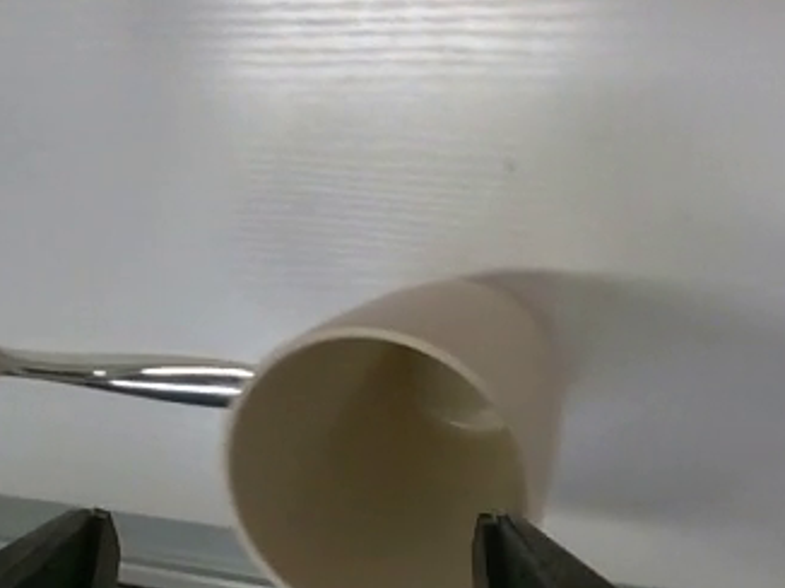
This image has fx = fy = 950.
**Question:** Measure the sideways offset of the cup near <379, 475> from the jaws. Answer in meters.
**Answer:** Maybe 0.020 m right.

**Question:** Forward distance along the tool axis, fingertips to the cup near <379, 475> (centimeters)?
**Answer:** 8.3 cm ahead.

